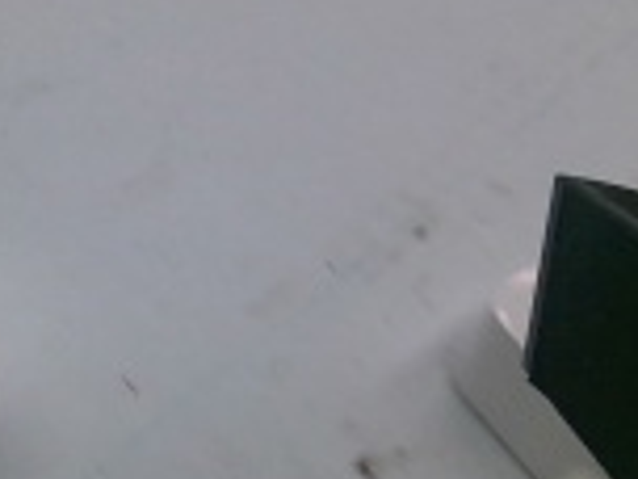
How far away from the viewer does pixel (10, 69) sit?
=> 0.282m
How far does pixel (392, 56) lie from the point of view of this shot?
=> 0.315m
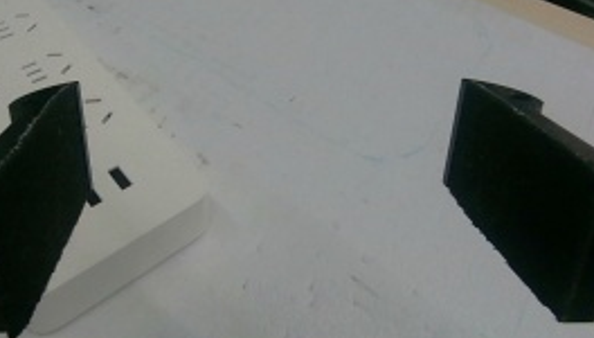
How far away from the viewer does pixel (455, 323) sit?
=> 0.219m
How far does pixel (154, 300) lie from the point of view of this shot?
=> 0.199m
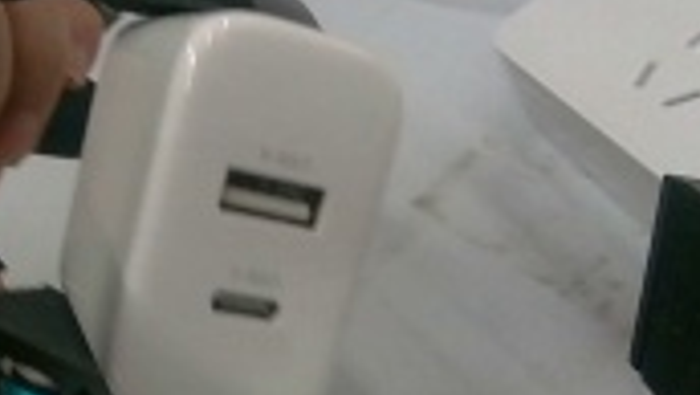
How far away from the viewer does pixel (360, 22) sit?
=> 0.364m
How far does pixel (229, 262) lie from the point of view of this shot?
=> 0.126m
